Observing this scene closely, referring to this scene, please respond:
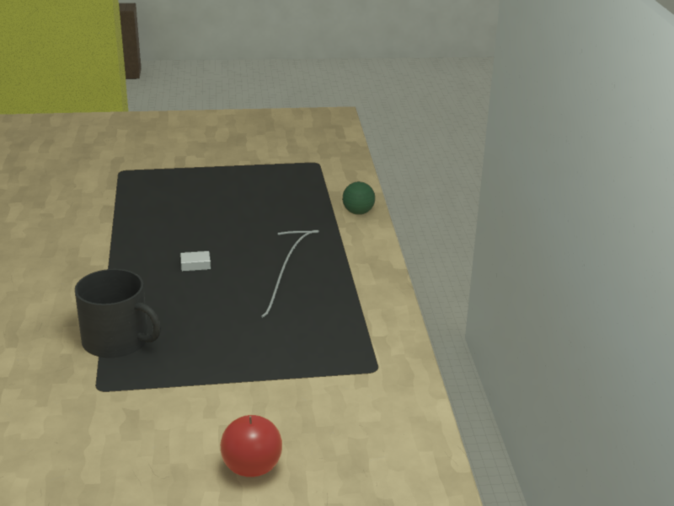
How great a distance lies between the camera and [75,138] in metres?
1.973

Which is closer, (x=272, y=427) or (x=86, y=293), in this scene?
(x=272, y=427)

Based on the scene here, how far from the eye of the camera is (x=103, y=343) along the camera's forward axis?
1.348 m

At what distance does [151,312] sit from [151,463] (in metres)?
0.226

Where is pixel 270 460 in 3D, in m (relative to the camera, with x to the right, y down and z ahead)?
(-0.075, 0.235, 1.142)

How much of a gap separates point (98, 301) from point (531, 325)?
2.906 feet

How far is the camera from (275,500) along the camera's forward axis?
1137 mm

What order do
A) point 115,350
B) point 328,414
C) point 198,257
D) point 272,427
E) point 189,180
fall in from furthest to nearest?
1. point 189,180
2. point 198,257
3. point 115,350
4. point 328,414
5. point 272,427

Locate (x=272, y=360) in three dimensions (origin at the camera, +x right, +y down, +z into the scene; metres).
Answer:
(-0.087, 0.146, 1.362)

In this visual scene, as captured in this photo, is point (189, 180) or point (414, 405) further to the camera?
point (189, 180)

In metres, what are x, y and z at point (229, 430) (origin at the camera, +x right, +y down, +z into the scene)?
(-0.123, 0.203, 1.149)

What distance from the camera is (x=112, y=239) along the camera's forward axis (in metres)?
1.636

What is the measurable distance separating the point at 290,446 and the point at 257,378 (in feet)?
0.462

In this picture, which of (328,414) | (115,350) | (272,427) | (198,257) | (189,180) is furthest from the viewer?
(189,180)

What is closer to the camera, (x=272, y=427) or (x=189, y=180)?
(x=272, y=427)

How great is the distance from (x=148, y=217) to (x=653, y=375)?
2.794 ft

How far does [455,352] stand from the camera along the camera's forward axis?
244.9cm

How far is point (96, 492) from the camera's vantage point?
1.142 meters

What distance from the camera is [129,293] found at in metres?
1.408

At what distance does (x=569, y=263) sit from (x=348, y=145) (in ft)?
1.678

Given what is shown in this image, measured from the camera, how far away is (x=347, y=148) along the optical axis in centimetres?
196.1

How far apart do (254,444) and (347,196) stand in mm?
654

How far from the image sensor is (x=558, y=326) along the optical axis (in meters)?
1.774
